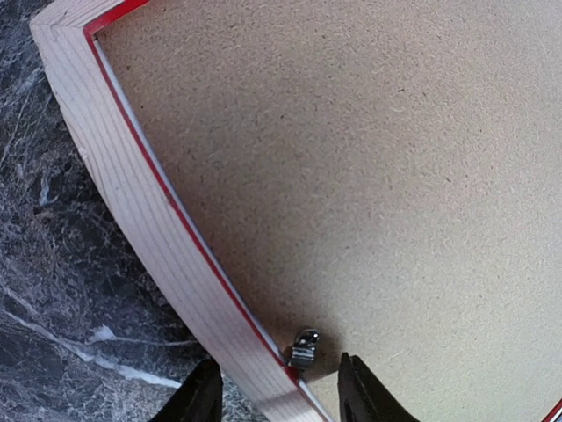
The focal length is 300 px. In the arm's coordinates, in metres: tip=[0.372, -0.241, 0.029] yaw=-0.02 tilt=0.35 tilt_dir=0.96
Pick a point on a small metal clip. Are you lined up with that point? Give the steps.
Small metal clip: pixel (301, 353)
Spot straight below the gripper: (280, 372)
Offset right in the picture ~ 0.008 m
Offset up in the picture ~ 0.006 m
Picture right, in the arm's axes = (cos(yaw), sin(yaw)) = (cos(-0.02), sin(-0.02)) = (1.000, -0.020)
Picture up, in the arm's axes = (-sin(yaw), cos(yaw)) = (0.020, 1.000)
Move = offset right * picture right + offset up * picture up = 0.008 * (1.000, -0.020) + 0.006 * (0.020, 1.000) = (0.008, 0.006) m
Goal = tip + move = (0.372, -0.241) + (0.008, 0.006) = (0.380, -0.235) m
Length of the move = sqrt(0.008**2 + 0.006**2) = 0.010 m
Lined up (within 0.02 m)? 0.010 < 0.02, so yes
